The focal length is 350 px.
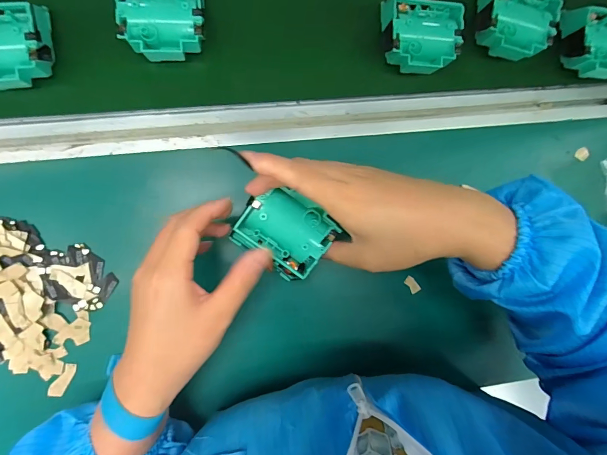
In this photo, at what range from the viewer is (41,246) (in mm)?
338

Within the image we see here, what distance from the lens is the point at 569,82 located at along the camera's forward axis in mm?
420

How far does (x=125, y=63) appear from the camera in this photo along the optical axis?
0.359 metres

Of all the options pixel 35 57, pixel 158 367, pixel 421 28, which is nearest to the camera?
pixel 158 367

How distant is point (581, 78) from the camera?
0.409 metres

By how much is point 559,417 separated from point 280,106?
363mm

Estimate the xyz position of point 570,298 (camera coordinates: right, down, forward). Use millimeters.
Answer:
(179, 48, 242)

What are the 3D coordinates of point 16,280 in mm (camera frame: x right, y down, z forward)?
(-267, 49, 323)

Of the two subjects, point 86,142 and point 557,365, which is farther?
point 86,142

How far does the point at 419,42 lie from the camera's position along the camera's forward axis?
13.96 inches

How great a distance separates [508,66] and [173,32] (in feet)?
1.182

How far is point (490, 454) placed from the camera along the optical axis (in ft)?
0.755

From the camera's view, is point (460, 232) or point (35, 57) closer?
point (460, 232)

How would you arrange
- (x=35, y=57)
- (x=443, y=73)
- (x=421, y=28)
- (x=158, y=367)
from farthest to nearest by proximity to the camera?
(x=443, y=73) > (x=421, y=28) > (x=35, y=57) > (x=158, y=367)

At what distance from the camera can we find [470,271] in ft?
0.949

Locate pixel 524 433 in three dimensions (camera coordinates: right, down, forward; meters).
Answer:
(0.151, 0.142, 0.246)

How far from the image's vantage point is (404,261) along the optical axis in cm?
25.0

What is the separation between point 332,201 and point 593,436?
23.8 cm

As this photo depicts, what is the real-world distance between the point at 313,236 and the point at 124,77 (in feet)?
0.851

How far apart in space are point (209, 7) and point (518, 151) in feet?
1.283

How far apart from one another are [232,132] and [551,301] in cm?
30.9

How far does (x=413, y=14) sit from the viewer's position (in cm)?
35.6

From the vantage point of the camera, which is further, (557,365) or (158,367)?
(557,365)
